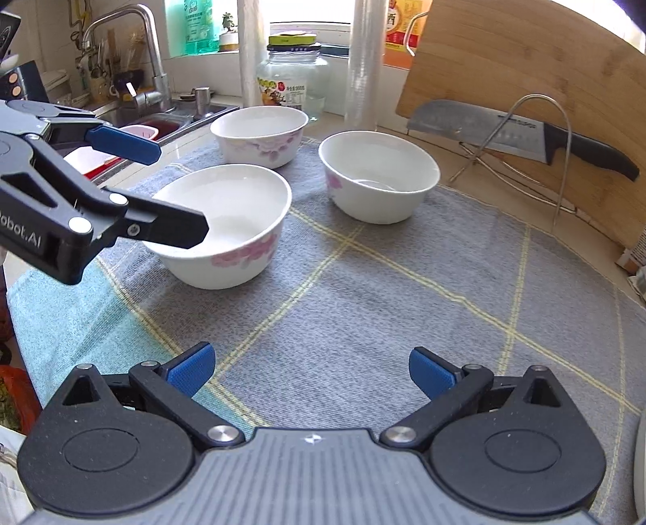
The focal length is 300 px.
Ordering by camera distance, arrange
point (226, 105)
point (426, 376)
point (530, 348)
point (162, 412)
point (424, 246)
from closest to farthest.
1. point (162, 412)
2. point (426, 376)
3. point (530, 348)
4. point (424, 246)
5. point (226, 105)

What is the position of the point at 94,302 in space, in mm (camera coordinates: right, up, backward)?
(-181, -20, -202)

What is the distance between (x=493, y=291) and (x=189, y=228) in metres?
0.23

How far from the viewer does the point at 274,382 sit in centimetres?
17.2

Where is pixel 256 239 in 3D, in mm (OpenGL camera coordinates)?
(-32, 22, -170)

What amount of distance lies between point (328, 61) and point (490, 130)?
29.9 centimetres

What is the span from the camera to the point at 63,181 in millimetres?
76

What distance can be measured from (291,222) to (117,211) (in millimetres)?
183

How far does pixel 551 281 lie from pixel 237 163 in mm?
354

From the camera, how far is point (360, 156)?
288 mm

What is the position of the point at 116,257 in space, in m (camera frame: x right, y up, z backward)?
(-0.182, 0.019, -0.237)

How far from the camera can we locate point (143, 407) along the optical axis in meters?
0.08

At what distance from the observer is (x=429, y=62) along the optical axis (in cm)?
28.5

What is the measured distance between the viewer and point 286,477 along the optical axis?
4.4 centimetres

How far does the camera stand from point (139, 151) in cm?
17.2

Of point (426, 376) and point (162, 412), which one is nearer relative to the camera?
point (162, 412)

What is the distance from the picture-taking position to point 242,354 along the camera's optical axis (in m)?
0.18

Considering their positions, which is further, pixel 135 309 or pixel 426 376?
pixel 135 309

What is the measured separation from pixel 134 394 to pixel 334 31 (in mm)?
670

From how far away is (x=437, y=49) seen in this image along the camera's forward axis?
27.1 centimetres

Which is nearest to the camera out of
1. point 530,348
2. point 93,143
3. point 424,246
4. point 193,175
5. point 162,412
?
point 162,412

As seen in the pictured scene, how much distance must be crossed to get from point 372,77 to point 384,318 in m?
0.32

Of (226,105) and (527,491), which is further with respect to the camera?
(226,105)
